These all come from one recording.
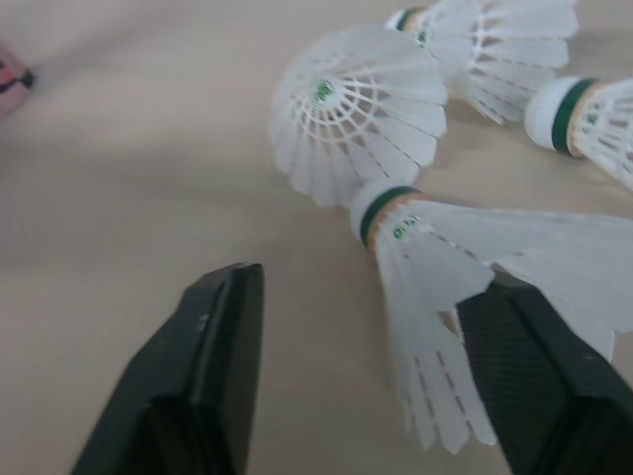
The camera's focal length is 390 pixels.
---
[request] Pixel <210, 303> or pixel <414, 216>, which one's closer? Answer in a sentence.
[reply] Pixel <210, 303> sits closer.
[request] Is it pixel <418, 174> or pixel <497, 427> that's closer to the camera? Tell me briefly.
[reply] Pixel <497, 427>, it seems.
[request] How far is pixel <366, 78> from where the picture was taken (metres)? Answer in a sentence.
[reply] The camera is 0.159 metres from pixel <366, 78>.
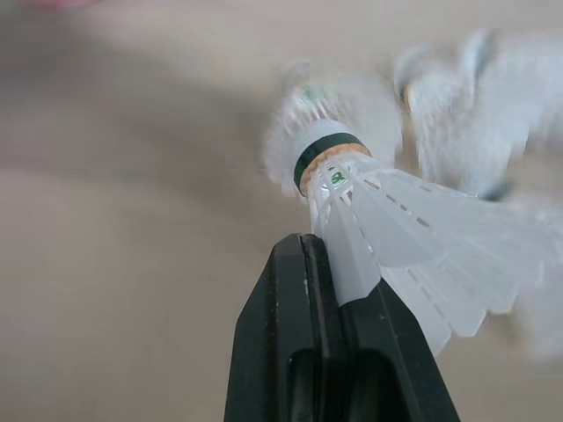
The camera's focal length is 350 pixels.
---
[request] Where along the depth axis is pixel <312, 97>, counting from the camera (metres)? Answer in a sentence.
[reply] I'd say 0.162 metres.
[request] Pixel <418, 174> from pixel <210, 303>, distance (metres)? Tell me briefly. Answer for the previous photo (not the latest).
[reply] Estimated: 0.115 metres.
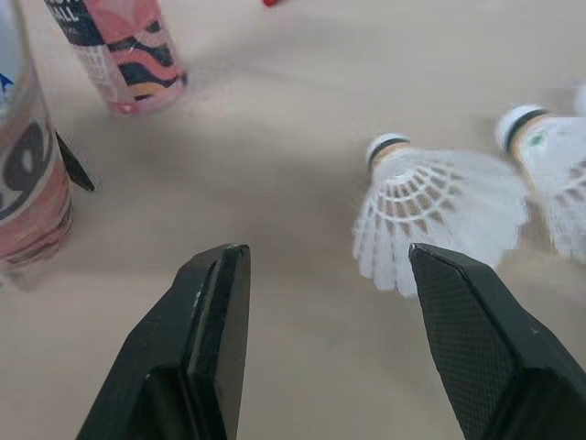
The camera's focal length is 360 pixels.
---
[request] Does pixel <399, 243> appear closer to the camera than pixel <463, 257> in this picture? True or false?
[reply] false
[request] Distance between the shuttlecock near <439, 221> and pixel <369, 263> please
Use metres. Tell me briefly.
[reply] ~0.045 metres
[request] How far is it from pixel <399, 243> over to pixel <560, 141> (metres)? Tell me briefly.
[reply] Looks like 0.089 metres.
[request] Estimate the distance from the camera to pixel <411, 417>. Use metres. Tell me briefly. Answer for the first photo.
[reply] Depth: 0.091 metres.
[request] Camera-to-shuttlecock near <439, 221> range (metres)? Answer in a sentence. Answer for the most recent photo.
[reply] I'd estimate 0.175 metres.
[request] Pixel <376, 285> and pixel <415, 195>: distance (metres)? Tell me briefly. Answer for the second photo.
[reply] Somewhere around 0.049 metres.
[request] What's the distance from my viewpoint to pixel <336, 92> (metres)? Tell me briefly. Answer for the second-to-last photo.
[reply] Somewhere near 0.171 metres.
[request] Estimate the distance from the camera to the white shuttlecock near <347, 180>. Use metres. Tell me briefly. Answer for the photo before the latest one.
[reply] About 0.103 metres from the camera.
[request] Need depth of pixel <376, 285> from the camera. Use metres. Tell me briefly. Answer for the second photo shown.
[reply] Approximately 0.067 metres.
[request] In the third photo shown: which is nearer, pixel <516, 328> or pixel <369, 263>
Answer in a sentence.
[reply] Pixel <516, 328> is nearer the lens.
